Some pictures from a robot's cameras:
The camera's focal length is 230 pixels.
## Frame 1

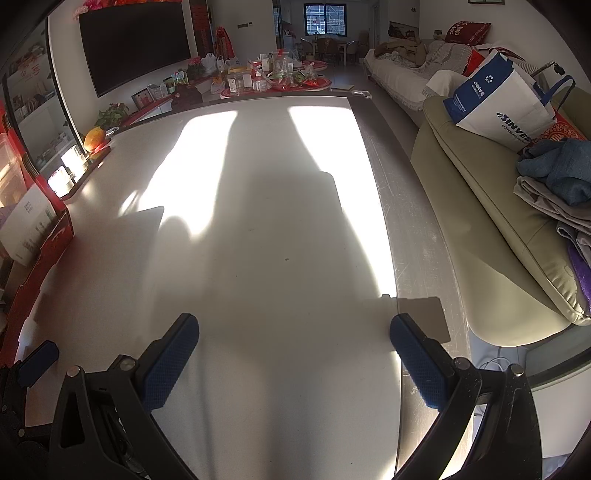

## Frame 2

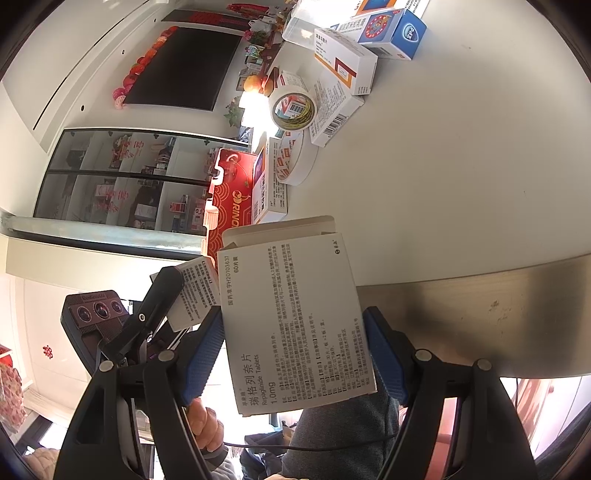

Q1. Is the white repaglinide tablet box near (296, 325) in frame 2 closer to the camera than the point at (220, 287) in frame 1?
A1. Yes

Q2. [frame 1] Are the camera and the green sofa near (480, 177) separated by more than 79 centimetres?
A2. No

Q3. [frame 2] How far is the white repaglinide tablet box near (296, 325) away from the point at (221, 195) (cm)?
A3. 29.4 centimetres

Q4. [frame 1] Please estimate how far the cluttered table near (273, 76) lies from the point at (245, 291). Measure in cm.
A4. 147.7 centimetres

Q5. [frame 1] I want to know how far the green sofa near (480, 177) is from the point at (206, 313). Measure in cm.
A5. 67.4 centimetres

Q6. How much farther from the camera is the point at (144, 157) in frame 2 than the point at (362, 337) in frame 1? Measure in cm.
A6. 143.2 centimetres

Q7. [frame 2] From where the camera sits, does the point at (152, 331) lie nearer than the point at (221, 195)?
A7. Yes

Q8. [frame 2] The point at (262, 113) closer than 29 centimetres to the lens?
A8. No

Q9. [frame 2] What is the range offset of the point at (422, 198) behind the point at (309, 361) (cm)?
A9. 2.0 centimetres

